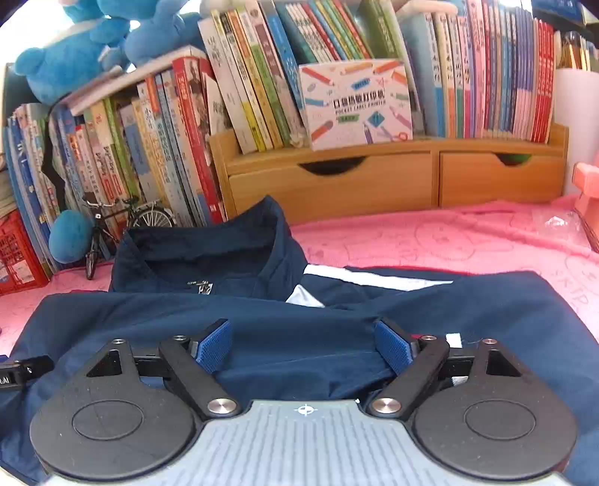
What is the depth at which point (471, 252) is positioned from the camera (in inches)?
9.32

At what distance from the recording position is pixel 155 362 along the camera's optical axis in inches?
3.03

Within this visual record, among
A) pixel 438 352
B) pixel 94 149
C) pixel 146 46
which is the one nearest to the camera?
pixel 438 352

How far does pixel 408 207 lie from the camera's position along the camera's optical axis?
1.005 feet

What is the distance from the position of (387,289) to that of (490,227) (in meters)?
0.173

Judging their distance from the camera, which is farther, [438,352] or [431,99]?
[431,99]

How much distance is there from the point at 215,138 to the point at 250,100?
80mm

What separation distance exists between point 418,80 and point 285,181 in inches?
8.20

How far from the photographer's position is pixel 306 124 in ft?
0.919

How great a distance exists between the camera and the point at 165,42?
0.797 feet

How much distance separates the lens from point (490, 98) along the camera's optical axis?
271 millimetres

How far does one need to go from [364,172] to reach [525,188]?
22.7 cm

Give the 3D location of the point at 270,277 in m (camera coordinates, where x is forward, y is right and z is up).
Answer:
(0.195, -0.024, -0.014)

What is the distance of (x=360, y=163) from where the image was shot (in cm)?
28.5

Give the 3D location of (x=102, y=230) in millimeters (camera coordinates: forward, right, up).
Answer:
(318, -284, 37)

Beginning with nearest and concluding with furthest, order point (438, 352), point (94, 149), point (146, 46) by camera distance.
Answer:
point (438, 352) < point (146, 46) < point (94, 149)

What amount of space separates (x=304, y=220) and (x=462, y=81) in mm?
261

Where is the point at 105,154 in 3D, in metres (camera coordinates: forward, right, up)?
(0.293, -0.271, 0.140)

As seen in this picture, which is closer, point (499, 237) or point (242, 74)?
point (499, 237)

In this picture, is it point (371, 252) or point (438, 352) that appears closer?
point (438, 352)

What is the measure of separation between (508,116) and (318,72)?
0.277 metres

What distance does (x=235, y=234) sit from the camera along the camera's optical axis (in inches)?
10.34

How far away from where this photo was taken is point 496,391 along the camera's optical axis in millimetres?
52
